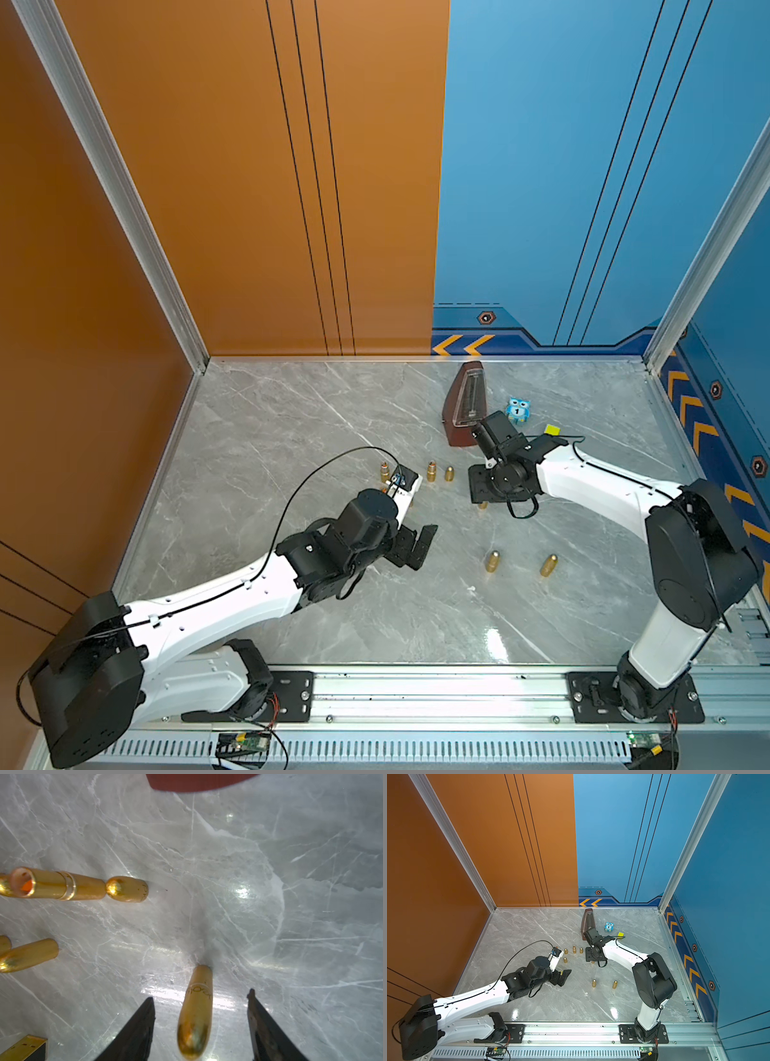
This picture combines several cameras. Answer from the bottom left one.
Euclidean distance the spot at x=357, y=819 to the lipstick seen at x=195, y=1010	17.5 centimetres
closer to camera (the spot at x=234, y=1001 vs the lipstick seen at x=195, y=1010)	the lipstick seen at x=195, y=1010
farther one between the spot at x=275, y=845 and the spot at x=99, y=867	the spot at x=99, y=867
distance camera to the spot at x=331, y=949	12.7 centimetres
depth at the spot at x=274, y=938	13.3 centimetres
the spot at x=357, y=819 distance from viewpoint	11.6 centimetres
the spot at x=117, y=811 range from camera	14.3 centimetres
